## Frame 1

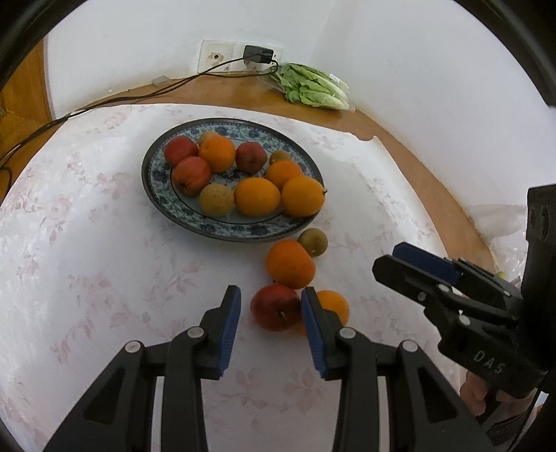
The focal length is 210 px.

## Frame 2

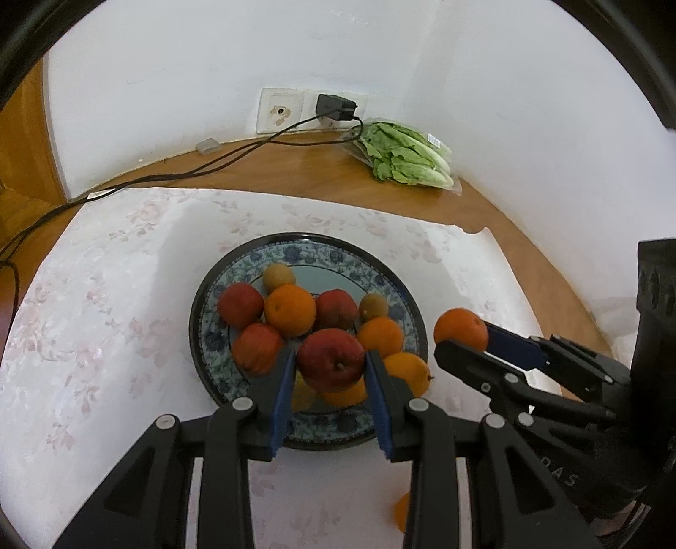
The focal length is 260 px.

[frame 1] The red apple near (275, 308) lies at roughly 0.118 meters from the camera.
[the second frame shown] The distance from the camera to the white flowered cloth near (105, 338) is 0.141 meters.
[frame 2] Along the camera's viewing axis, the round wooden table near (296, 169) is 0.349 meters out.
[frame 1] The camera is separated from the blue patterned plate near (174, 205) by 0.156 meters.
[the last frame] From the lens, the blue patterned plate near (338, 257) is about 0.235 meters away.
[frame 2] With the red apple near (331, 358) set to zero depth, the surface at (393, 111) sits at 0.453 meters.
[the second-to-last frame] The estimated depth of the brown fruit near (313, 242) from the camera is 0.166 meters.
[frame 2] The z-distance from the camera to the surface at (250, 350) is 0.143 meters.
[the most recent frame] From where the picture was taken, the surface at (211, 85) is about 0.266 meters away.
